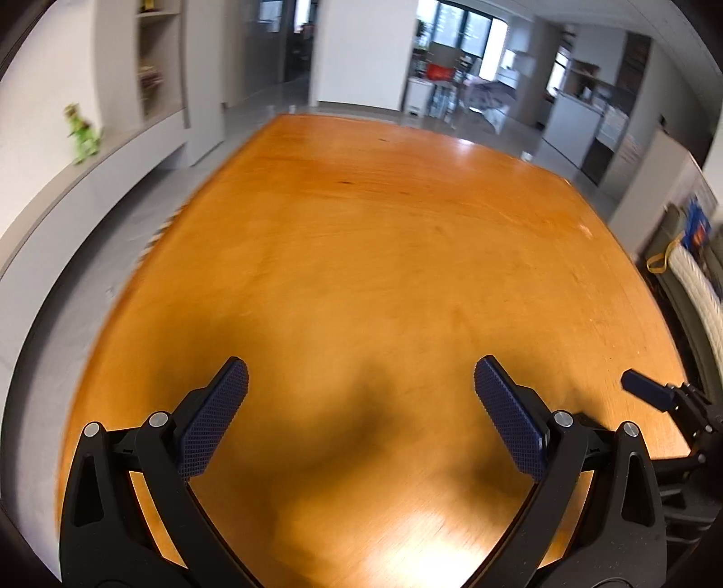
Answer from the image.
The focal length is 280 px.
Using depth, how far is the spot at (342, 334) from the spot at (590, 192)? The distance of the spot at (342, 334) from the spot at (590, 192) is about 342.1 cm.
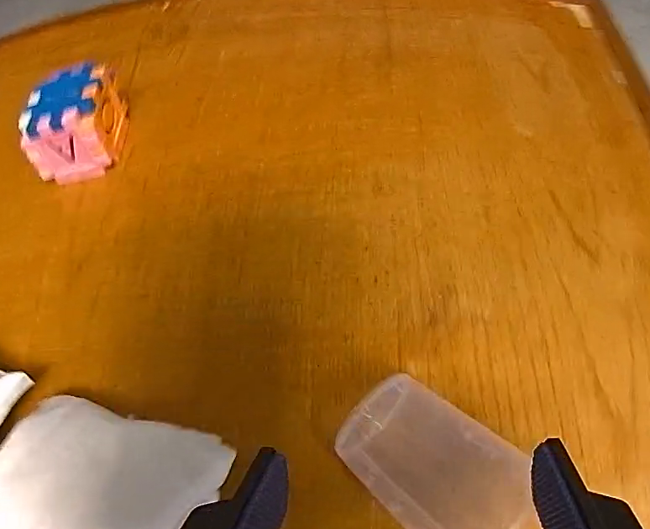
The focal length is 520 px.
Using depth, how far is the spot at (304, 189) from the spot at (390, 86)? The distance of the spot at (304, 189) from the spot at (390, 86) is about 7.6 cm.
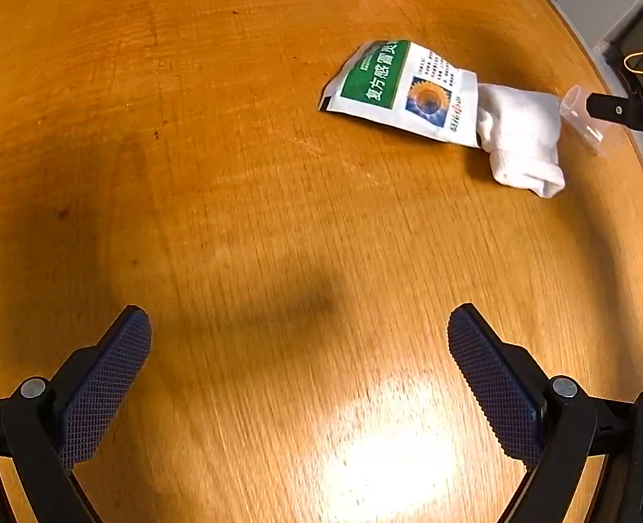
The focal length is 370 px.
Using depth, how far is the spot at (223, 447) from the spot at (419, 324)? The distance of the spot at (223, 447) from the spot at (419, 324) is about 10.1 cm.
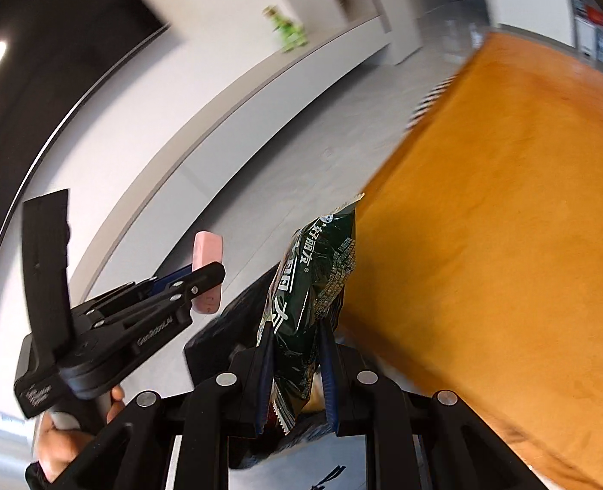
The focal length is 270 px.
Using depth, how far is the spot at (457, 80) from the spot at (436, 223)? The distance of the spot at (457, 80) from the spot at (436, 223) is about 27.5 cm.
